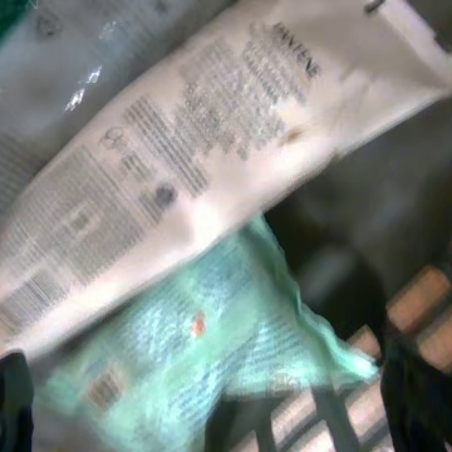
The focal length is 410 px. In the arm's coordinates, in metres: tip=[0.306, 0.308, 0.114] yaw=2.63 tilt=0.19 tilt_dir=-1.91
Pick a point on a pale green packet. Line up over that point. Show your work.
Pale green packet: at (217, 337)
Where the gripper would land: (213, 263)
Error right in the picture ≈ 0.002 m
Error up in the picture ≈ -0.029 m
Picture right, in the arm's axes = (cos(yaw), sin(yaw)) = (cos(2.63), sin(2.63)) = (-0.872, 0.490)
Picture up, in the arm's axes = (-sin(yaw), cos(yaw)) = (-0.490, -0.872)
Move = error right · picture right + error up · picture up = 0.002 · (-0.872, 0.490) + (-0.029) · (-0.490, -0.872) = (0.012, 0.026) m
New position = tip + move = (0.306, 0.308) + (0.012, 0.026) = (0.318, 0.334) m
Length of the move = √(0.012² + 0.026²) = 0.029 m
Lined up to begin with (within 0.02 m)? 0.029 ≥ 0.02, so no
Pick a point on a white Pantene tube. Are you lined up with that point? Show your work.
White Pantene tube: at (304, 73)
Where the gripper would land: (213, 263)
Error right in the picture ≈ 0.030 m
Error up in the picture ≈ 0.072 m
Picture right, in the arm's axes = (cos(yaw), sin(yaw)) = (cos(2.63), sin(2.63)) = (-0.872, 0.490)
Picture up, in the arm's axes = (-sin(yaw), cos(yaw)) = (-0.490, -0.872)
Move = error right · picture right + error up · picture up = 0.030 · (-0.872, 0.490) + 0.072 · (-0.490, -0.872) = (-0.061, -0.048) m
New position = tip + move = (0.306, 0.308) + (-0.061, -0.048) = (0.245, 0.260) m
Length of the move = √((-0.061)² + (-0.048)²) = 0.078 m
Lined up (within 0.02 m)? 0.078 ≥ 0.02, so no
